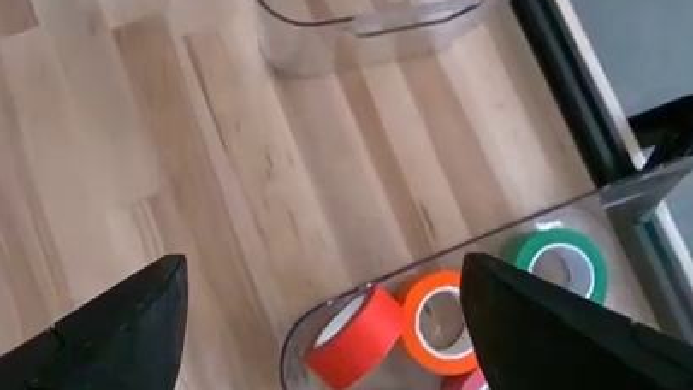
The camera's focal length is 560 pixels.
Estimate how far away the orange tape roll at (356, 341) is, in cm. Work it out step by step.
True size ~ 5.8 cm
Edges: (320, 375), (394, 302)
Size in the image = sqrt((394 - 320)**2 + (375 - 302)**2) = 104 px
Depth = focal length * true size / size in the image = 560 * 5.8 / 104 = 31.2 cm
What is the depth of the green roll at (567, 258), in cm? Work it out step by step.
True size ~ 5.7 cm
Edges: (520, 237), (606, 276)
Size in the image = sqrt((606 - 520)**2 + (276 - 237)**2) = 94 px
Depth = focal length * true size / size in the image = 560 * 5.7 / 94 = 34.0 cm
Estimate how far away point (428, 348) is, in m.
0.33
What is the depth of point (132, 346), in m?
0.08
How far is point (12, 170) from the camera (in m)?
0.36
